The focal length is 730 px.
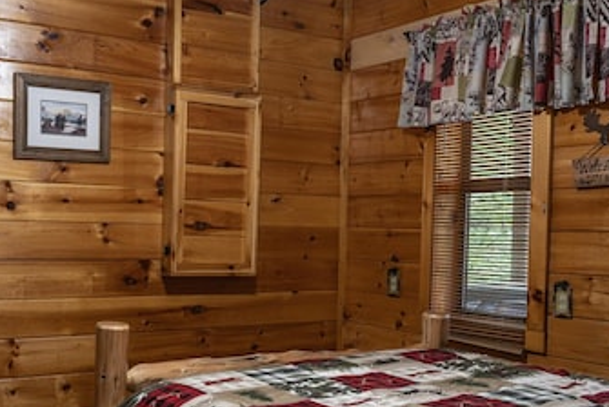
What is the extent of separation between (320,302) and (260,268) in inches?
17.9

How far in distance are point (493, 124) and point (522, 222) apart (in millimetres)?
480

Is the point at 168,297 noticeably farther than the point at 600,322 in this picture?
Yes

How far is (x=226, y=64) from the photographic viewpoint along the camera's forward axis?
3764 mm

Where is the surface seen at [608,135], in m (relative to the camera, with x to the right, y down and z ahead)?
(1.20, -0.27, 3.02)

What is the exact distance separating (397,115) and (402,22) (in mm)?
493

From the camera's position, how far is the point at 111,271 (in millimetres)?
3434

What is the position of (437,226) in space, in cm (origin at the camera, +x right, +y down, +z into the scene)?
(66, 12, 372)

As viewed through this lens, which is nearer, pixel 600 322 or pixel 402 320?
pixel 600 322

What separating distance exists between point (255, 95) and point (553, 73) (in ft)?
4.78

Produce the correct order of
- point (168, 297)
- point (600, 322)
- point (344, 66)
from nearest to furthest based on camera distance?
point (600, 322) < point (168, 297) < point (344, 66)

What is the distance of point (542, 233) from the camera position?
3.23 m

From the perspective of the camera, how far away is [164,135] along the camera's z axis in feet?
11.8

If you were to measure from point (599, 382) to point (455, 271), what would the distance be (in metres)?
1.20

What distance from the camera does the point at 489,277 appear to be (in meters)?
3.50

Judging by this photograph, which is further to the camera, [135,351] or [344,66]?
[344,66]

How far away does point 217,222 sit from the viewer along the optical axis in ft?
12.1

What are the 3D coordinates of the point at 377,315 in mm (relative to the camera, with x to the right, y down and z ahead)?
(390, 611, 4008)

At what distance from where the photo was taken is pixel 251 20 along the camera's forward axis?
386 cm

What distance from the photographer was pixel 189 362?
2704 mm

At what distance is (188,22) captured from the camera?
11.9 ft

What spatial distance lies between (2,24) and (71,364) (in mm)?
1582

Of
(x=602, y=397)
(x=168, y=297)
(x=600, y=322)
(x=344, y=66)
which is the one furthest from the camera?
(x=344, y=66)
